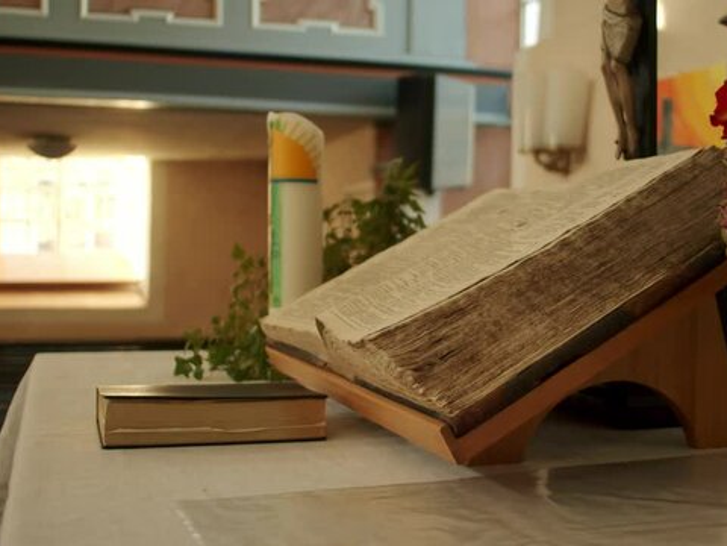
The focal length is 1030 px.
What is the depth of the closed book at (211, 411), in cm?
101.4
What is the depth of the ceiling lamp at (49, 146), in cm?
644.9
